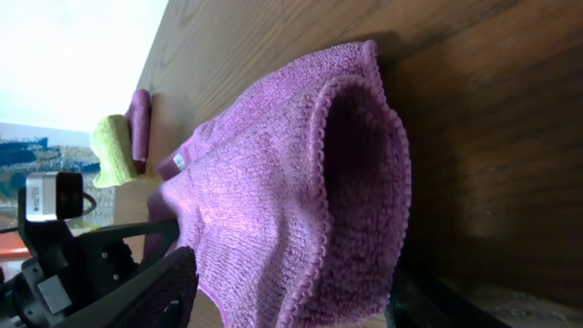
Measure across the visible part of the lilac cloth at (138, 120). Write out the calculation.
Real size ≈ 14.1 cm
Edges: (138, 89), (138, 172)
Size in pixels = 172 − 89 = 83 px
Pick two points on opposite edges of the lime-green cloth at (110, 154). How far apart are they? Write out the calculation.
Real size ≈ 11.3 cm
Edges: (104, 117), (116, 185)
Size in pixels = √((116 − 104)² + (185 − 117)²) = 69 px
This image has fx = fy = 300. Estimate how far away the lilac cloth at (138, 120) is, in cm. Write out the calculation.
Depth = focal length × real size ÷ size in pixels = 300 × 14.1 ÷ 83 = 51.0 cm
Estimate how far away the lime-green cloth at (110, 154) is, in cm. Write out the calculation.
Depth = focal length × real size ÷ size in pixels = 300 × 11.3 ÷ 69 = 49.1 cm
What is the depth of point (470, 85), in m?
0.082
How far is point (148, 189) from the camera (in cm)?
46.5
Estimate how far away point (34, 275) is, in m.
0.221
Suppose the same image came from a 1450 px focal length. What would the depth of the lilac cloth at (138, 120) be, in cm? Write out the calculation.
Depth = focal length × real size ÷ size in pixels = 1450 × 14.1 ÷ 83 = 246.3 cm
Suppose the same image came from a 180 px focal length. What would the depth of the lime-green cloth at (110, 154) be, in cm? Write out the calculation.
Depth = focal length × real size ÷ size in pixels = 180 × 11.3 ÷ 69 = 29.5 cm
